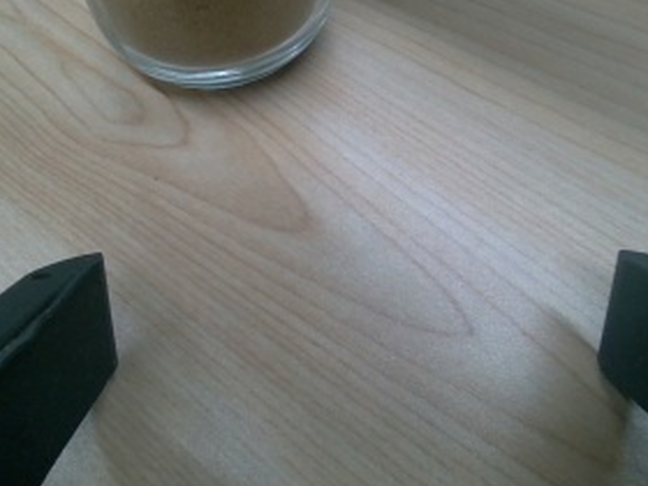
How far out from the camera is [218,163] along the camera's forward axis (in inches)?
5.58

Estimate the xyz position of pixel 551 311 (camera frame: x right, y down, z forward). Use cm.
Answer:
(5.6, 1.7, 12.6)

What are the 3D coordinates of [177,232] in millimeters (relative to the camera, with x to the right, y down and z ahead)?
(-39, -3, 131)

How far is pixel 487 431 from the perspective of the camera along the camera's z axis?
0.371ft

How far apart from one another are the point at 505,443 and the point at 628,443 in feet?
0.080

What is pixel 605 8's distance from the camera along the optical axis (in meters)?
0.178

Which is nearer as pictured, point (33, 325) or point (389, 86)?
point (33, 325)

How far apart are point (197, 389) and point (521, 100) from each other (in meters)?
0.126

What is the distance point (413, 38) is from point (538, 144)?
0.055 metres

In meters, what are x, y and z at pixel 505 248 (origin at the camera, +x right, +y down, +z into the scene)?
(0.048, 0.001, 0.134)

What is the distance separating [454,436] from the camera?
11.2 cm

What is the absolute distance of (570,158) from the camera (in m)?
0.148

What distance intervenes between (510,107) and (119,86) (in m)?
0.121

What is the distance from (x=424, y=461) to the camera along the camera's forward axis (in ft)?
0.359

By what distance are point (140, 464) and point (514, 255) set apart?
0.336 ft

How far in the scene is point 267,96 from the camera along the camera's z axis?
0.154m

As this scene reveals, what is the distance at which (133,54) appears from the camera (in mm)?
141

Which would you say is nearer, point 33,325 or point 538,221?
point 33,325

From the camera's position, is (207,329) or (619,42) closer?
(207,329)

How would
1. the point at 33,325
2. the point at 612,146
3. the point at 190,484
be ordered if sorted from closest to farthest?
the point at 33,325, the point at 190,484, the point at 612,146

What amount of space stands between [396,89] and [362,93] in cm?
1.1

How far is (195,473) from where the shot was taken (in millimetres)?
106

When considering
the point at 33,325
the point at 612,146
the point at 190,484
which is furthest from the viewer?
the point at 612,146
